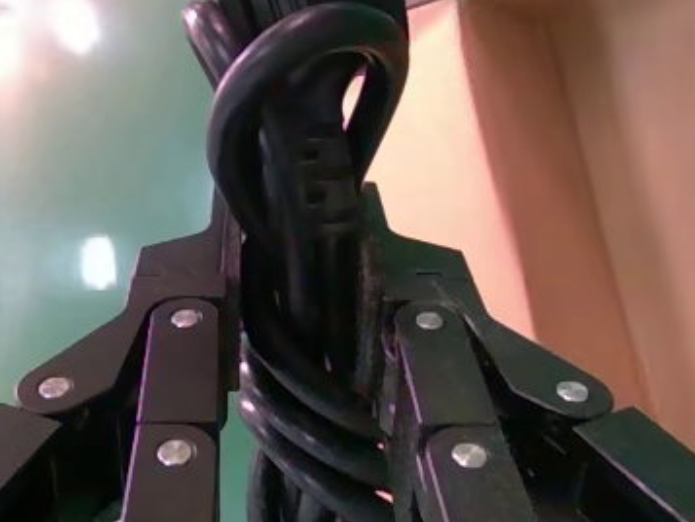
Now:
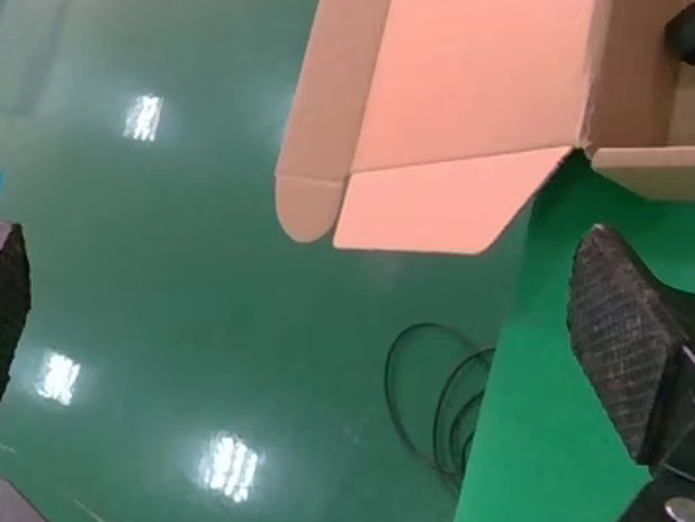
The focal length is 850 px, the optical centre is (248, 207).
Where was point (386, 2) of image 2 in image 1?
hidden
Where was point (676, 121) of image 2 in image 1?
hidden
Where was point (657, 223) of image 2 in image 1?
out of view
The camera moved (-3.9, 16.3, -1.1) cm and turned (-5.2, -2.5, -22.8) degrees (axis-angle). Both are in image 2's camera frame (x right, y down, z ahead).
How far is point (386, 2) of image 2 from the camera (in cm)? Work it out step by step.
In image 1: hidden, so can't triangulate
Depth ≈ 45.8 cm
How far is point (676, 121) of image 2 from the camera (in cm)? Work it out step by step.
In image 1: hidden, so can't triangulate
Depth ≈ 33.0 cm
